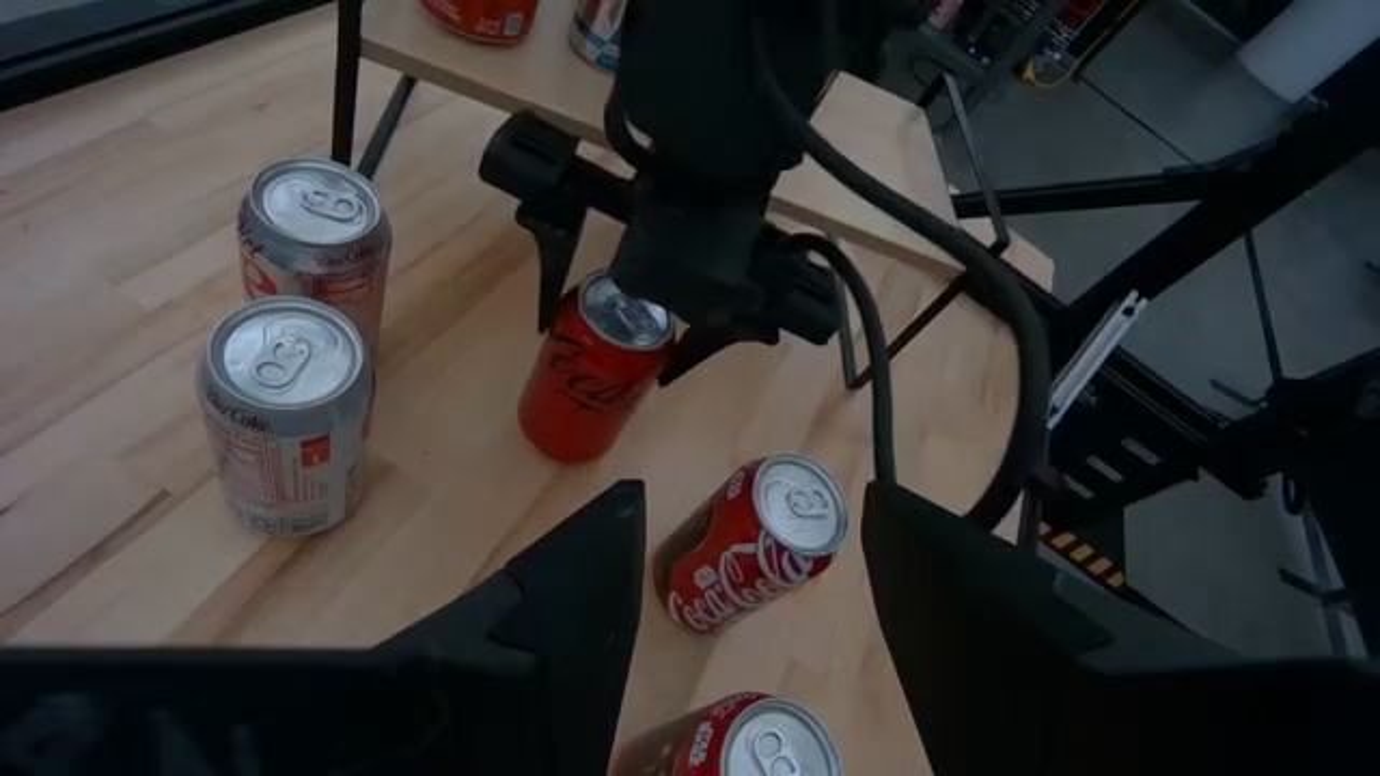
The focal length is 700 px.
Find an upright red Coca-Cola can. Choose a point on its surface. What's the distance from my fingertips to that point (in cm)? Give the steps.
Where the fingertips would meet: at (759, 516), depth ≈ 11.0 cm
Upright red Coca-Cola can: at (594, 373), depth ≈ 36.1 cm
Ahead = object depth - fingertip depth = 36.1 - 11.0 = 25.1 cm
Right of the fingertips ≈ -6.2 cm
Down from the fingertips ≈ -3.0 cm
Distance = √(ahead² + right² + down²) = √(25.1² + (-6.2)² + (-3.0)²) = 26.0 cm
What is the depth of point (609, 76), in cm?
42.2
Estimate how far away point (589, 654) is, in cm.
7.1
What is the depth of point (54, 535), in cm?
31.2
